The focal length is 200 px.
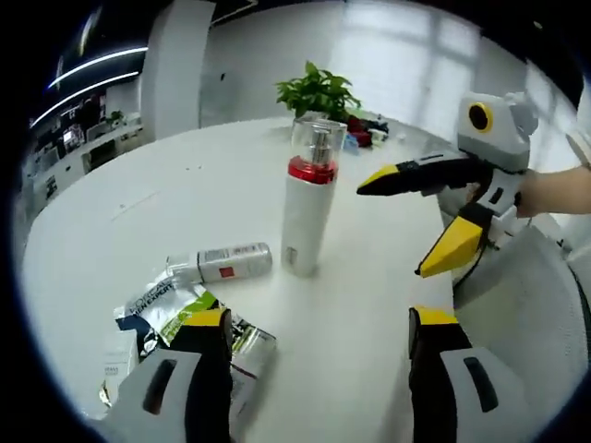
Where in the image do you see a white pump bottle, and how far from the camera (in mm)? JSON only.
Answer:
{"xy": [306, 221], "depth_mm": 176}

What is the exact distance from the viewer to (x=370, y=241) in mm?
300

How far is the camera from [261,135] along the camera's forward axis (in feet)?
2.519

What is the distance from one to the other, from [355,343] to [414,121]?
7.193ft

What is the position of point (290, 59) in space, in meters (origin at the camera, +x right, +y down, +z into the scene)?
(-0.289, -2.032, 1.706)

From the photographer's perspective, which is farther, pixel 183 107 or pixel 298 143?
pixel 183 107

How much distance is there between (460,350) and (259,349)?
138mm

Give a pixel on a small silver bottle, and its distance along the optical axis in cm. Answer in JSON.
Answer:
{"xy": [226, 262], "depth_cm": 18.8}

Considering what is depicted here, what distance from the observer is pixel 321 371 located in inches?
5.54

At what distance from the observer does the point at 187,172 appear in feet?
1.309

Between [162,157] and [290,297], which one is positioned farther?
[162,157]

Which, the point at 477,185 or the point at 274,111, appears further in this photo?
the point at 274,111

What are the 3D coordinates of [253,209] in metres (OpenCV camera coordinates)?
(-0.102, -0.029, 0.317)

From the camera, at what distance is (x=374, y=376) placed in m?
0.139

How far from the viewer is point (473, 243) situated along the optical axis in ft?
0.317

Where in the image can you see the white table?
(111, 221)

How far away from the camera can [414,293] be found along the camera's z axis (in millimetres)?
226

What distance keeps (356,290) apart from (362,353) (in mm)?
80

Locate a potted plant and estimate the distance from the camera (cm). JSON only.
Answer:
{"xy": [319, 90], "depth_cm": 73.2}

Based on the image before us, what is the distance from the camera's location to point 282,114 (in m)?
2.159

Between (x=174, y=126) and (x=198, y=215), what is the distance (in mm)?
2589
